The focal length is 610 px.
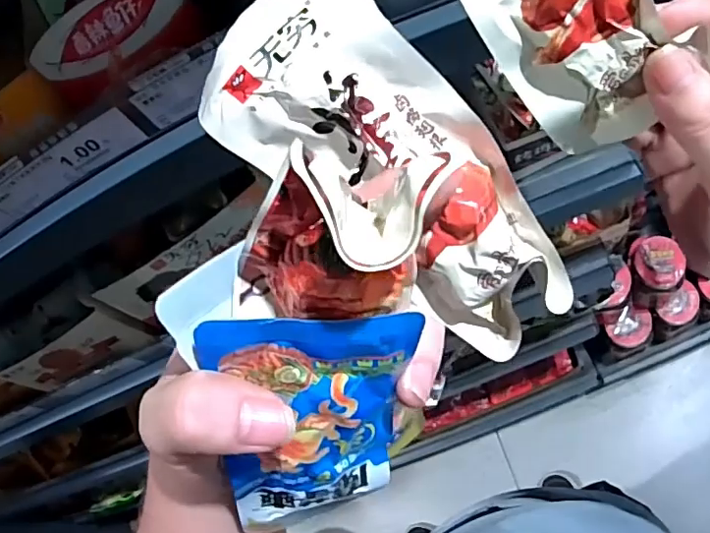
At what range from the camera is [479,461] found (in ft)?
4.41

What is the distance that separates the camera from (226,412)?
17.2 centimetres

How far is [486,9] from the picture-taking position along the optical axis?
18.3cm

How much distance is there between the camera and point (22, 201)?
0.30m

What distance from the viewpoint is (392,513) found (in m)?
1.42

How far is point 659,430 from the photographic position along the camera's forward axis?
3.836ft

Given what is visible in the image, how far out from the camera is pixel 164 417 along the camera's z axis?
0.17m

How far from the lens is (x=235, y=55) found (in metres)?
0.21
